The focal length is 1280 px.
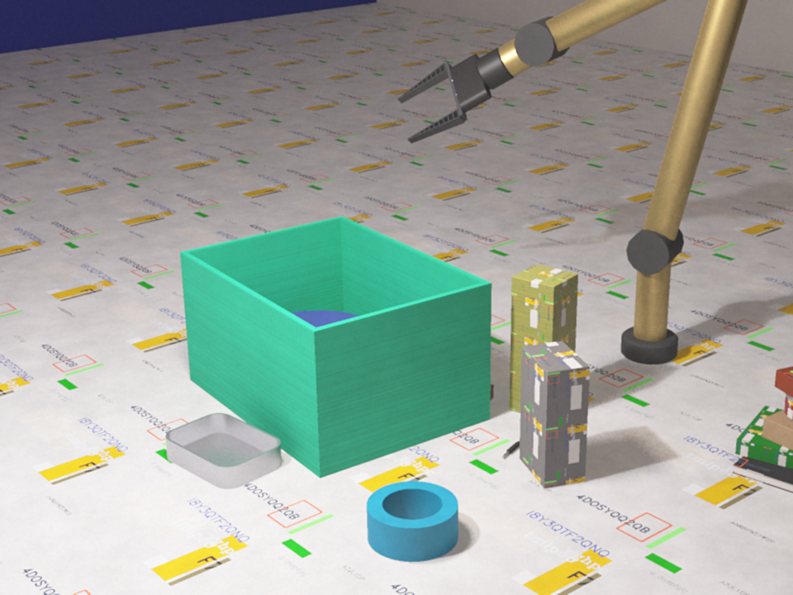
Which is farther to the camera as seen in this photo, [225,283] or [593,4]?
[593,4]

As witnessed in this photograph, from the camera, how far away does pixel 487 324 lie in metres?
1.864

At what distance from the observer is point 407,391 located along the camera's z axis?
181.2 centimetres

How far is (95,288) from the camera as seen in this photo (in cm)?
247.0

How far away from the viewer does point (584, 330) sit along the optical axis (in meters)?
2.241

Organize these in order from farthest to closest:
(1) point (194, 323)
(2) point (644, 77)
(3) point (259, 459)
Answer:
(2) point (644, 77), (1) point (194, 323), (3) point (259, 459)

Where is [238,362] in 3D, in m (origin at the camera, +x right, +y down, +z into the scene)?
(-0.235, 0.096, 1.904)

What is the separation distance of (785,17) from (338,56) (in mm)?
1560

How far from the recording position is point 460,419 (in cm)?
188.8

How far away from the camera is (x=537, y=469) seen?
174.6 centimetres

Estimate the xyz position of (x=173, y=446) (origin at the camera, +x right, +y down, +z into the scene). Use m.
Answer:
(-0.314, 0.210, 1.801)

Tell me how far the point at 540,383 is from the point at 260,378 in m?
0.418

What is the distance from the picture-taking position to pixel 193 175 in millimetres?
3208

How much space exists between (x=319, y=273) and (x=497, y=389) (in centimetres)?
36.6

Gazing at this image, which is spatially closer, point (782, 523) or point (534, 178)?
point (782, 523)

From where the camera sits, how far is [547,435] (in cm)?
170.0

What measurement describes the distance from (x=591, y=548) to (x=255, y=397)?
0.560 meters
